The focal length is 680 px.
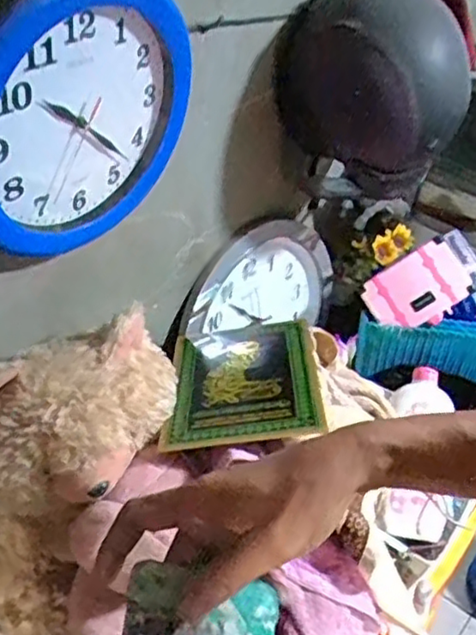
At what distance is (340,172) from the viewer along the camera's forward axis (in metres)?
1.040

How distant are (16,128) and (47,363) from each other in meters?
0.251

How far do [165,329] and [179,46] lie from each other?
0.428m

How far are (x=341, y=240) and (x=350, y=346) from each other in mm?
205

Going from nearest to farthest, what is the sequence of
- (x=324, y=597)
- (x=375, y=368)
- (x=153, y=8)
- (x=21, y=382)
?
1. (x=153, y=8)
2. (x=21, y=382)
3. (x=324, y=597)
4. (x=375, y=368)

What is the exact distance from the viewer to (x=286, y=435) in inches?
30.77

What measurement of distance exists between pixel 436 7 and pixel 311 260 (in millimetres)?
511

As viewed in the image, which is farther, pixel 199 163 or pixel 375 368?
pixel 375 368

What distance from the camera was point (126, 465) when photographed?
2.557 ft

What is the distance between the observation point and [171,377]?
2.785ft

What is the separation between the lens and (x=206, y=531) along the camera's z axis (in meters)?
0.349

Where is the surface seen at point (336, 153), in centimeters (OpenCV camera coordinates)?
(14.4, -23.9, 100.2)

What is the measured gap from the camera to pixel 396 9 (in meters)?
0.859

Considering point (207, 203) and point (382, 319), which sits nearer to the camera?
point (207, 203)

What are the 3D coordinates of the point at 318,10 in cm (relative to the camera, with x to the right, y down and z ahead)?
(11.0, -41.8, 94.3)

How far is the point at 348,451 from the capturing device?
34.5 centimetres

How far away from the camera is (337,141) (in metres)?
0.982

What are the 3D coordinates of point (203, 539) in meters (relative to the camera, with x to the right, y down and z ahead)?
(-0.018, 0.115, 0.350)

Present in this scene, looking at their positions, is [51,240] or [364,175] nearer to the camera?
[51,240]

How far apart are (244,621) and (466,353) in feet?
3.376

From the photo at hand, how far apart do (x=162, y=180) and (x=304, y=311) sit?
46.8cm

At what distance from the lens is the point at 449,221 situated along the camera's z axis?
1527 mm

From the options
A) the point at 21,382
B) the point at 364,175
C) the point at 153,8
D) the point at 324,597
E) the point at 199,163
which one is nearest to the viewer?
the point at 153,8
